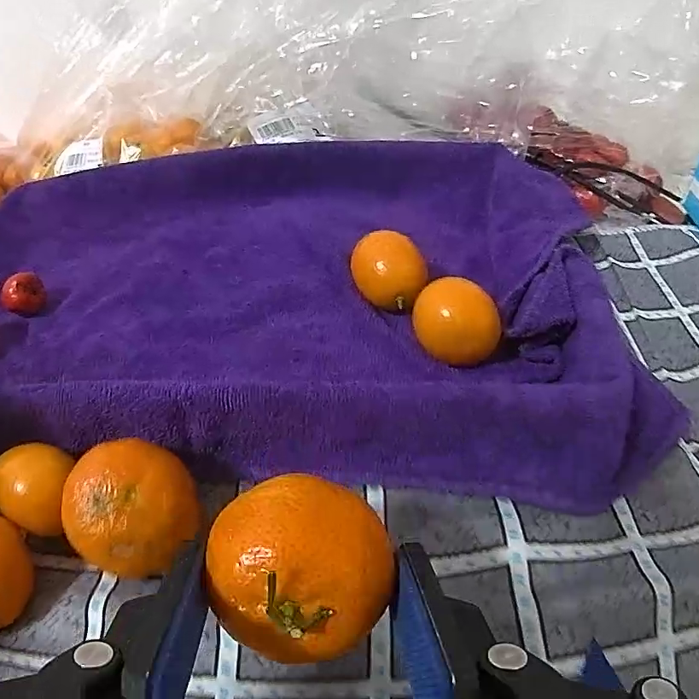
Edge to edge, how wide is the big orange at (297, 552)? Give it in inches. Reply in plain English. Roughly 1.6 inches.
Which is at a greater distance from the camera, the small red fruit at (22, 294) or the big orange at (297, 552)? Reply in plain English. It would be the small red fruit.
